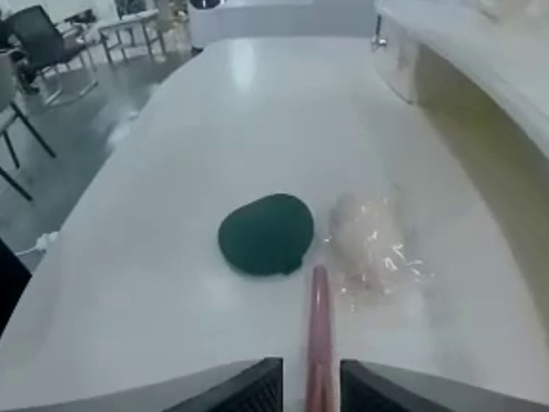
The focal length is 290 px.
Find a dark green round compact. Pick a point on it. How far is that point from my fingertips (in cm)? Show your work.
Where the fingertips would meet: at (301, 352), depth: about 10.7 cm
Dark green round compact: at (268, 234), depth: about 16.8 cm
Ahead = object depth - fingertip depth = 16.8 - 10.7 = 6.1 cm
Right of the fingertips: about -2.3 cm
Down from the fingertips: about -4.3 cm
Straight-line distance = sqrt(ahead^2 + right^2 + down^2) = sqrt(6.1^2 + (-2.3)^2 + (-4.3)^2) = 7.8 cm
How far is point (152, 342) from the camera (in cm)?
12.8
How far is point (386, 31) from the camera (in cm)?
32.1
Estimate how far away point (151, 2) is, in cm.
291.1
